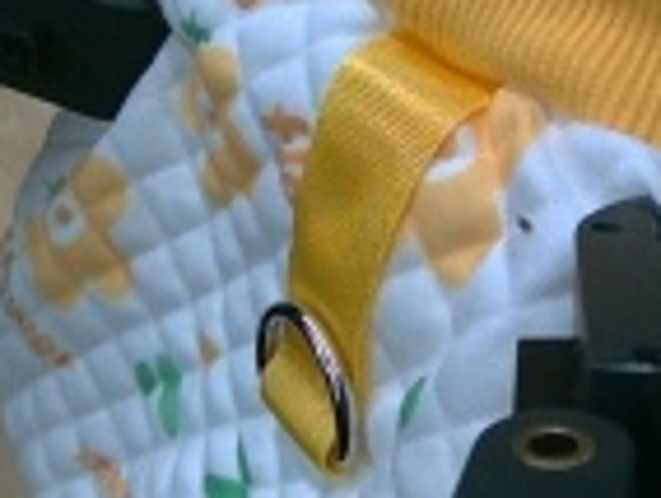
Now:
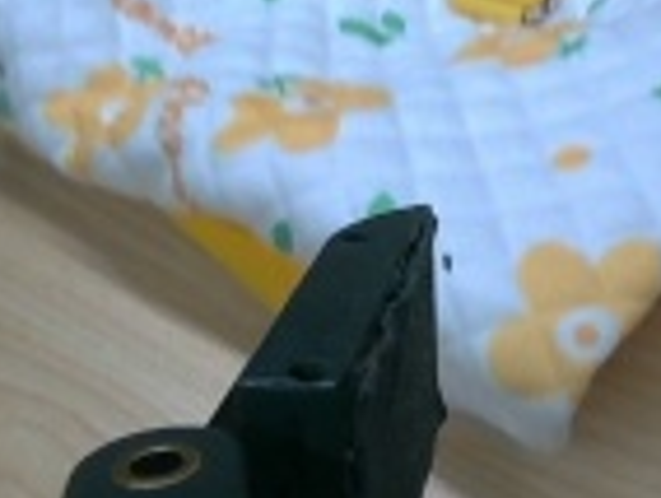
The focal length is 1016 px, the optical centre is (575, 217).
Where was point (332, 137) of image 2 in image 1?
out of view
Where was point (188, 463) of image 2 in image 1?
on the gripper
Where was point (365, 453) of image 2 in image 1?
on the gripper
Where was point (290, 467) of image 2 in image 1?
on the gripper
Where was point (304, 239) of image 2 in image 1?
out of view
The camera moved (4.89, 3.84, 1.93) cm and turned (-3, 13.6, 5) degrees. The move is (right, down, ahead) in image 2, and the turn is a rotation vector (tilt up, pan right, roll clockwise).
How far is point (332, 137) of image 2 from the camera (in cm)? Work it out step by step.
In image 1: out of view, so can't triangulate
Depth ≈ 17.1 cm
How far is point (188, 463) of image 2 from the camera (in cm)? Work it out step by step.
In image 1: it moves with the camera, so can't triangulate
Depth ≈ 6.7 cm
